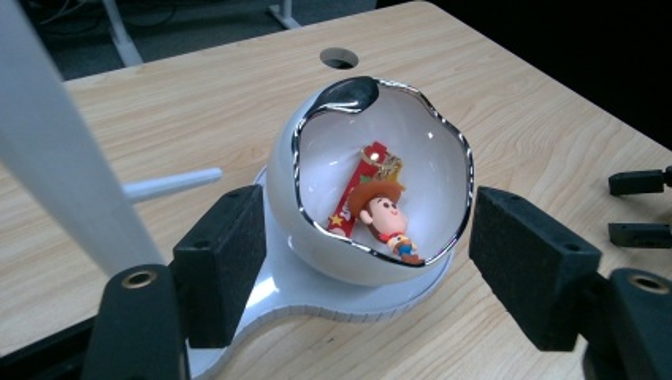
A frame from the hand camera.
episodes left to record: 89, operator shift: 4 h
**Question:** Between the white egg-shaped shell at column 317, row 159 and the cowboy figure keychain at column 384, row 209, which is nearer the lens? Tell me briefly.
**Answer:** The cowboy figure keychain is closer.

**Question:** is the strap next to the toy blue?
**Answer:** No, it's red.

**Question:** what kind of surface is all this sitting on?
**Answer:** It's on a light wood-grain tabletop with a round hole in it.

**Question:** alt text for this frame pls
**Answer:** A cowboy figure keychain lies inside a white, silver-rimmed bowl between black gripper fingers.

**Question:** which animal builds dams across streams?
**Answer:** Beavers build dams across streams using branches and mud.

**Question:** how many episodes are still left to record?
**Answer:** There are 89 episodes left to record.

